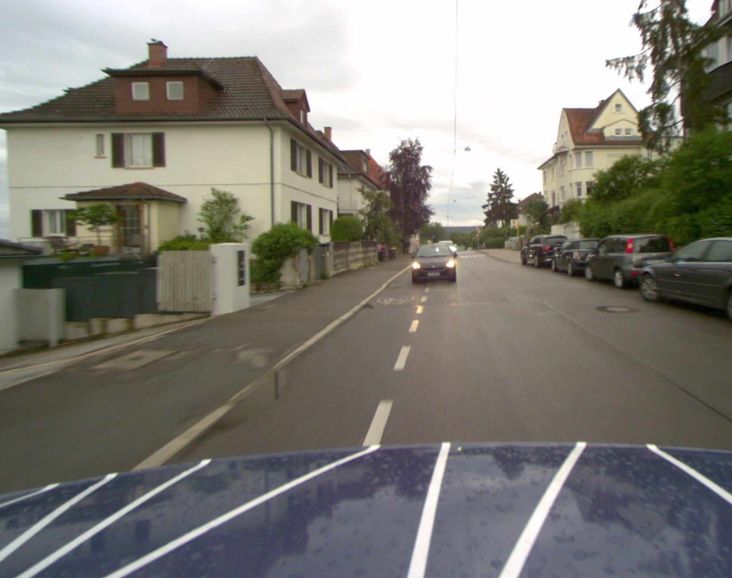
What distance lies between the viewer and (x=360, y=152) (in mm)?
37222

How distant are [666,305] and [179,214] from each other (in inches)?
786

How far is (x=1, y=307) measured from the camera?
11262 mm

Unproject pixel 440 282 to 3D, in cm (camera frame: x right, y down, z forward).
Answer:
(284, -21, 1442)

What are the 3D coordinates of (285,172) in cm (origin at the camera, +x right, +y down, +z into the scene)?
(-357, -560, 1974)

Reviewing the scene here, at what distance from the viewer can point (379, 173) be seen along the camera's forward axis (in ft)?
178

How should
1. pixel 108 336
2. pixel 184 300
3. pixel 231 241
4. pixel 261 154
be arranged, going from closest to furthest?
pixel 184 300 < pixel 108 336 < pixel 231 241 < pixel 261 154

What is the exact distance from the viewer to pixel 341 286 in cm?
1462

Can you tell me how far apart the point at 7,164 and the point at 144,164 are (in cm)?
598

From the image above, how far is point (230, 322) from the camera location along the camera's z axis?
955 centimetres

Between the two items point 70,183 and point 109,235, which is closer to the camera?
point 109,235

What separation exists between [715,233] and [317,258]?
44.2ft

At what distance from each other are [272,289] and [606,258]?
33.7 feet

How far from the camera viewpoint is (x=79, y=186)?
69.5 feet

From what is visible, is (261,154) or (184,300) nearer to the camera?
(184,300)

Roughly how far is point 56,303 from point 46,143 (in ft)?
47.3

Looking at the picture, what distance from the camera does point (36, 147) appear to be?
70.1 ft

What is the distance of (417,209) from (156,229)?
33.2m

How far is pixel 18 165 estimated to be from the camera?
2167 centimetres

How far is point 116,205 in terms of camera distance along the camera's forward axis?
19.3m

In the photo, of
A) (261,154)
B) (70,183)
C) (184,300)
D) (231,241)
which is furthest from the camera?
(70,183)

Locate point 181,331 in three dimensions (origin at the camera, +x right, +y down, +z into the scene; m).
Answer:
(-3.49, 0.78, 9.02)

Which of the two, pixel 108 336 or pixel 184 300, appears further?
pixel 108 336
